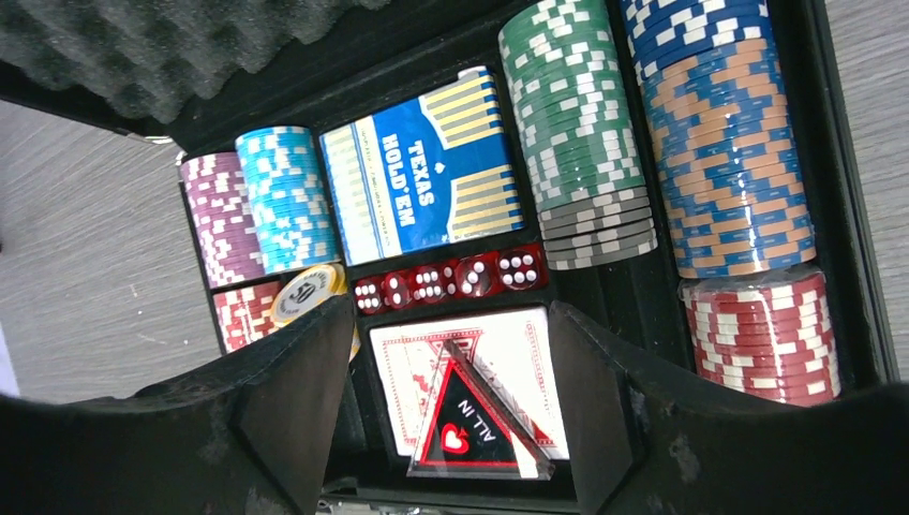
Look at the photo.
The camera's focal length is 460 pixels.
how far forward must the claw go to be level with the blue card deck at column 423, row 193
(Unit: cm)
It's 6.8 cm.
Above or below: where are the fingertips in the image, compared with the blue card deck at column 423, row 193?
In the image, the fingertips are below the blue card deck at column 423, row 193.
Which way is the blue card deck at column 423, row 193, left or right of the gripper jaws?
Going by the photo, left.
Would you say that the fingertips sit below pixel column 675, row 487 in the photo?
No.
